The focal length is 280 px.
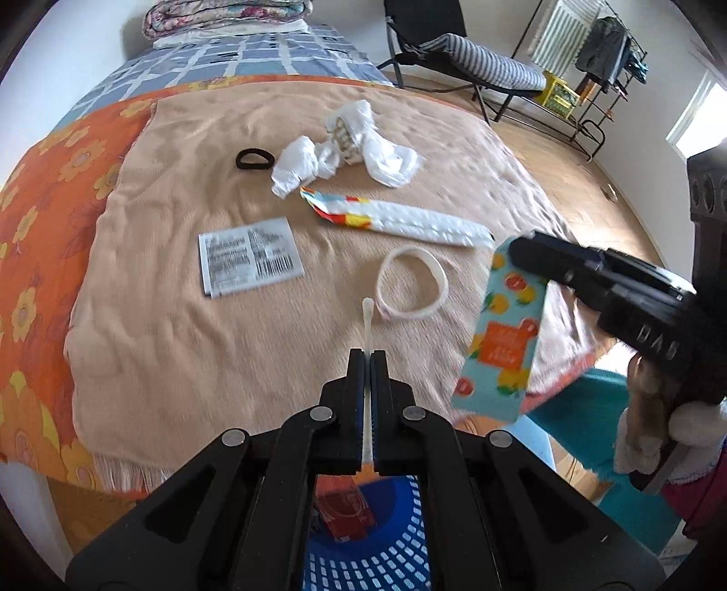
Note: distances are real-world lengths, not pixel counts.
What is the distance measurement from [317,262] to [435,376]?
0.417 ft

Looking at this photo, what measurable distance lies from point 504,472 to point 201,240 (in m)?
0.239

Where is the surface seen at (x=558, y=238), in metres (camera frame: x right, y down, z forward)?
(0.105, -0.026, 0.124)

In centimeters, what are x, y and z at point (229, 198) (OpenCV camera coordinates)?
(-12.4, -8.0, 22.5)

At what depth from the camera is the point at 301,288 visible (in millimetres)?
205

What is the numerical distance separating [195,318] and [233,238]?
0.074 meters

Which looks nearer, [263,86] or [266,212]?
[266,212]

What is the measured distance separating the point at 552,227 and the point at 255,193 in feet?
1.394

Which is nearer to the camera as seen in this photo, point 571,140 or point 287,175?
point 287,175

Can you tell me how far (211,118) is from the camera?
0.280 metres

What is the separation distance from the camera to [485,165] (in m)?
0.383

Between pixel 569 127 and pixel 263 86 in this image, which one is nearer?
pixel 263 86

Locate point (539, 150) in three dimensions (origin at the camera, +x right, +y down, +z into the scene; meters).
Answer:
(1.163, -0.913, 1.437)

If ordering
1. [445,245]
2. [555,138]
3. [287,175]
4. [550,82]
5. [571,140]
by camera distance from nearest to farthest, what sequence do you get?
[287,175] → [445,245] → [550,82] → [555,138] → [571,140]

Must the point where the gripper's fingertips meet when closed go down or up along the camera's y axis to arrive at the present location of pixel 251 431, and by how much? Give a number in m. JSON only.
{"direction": "down", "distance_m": 0.058}

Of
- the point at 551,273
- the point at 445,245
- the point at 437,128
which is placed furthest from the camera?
the point at 437,128

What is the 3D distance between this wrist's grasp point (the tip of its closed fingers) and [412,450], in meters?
0.065

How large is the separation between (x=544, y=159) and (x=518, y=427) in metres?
1.622

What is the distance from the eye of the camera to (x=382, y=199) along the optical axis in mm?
273

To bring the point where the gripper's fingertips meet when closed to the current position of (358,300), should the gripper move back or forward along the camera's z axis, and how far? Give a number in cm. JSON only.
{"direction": "forward", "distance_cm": 8.2}

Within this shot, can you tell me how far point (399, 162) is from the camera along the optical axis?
289 mm

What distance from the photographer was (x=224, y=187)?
230 millimetres

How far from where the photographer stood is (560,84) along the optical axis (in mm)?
1210

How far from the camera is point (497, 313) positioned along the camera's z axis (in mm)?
132

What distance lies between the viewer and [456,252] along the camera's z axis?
263 millimetres

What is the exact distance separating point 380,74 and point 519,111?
1978 mm

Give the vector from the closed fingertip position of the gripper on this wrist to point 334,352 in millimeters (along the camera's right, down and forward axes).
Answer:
(-21, 10, 59)
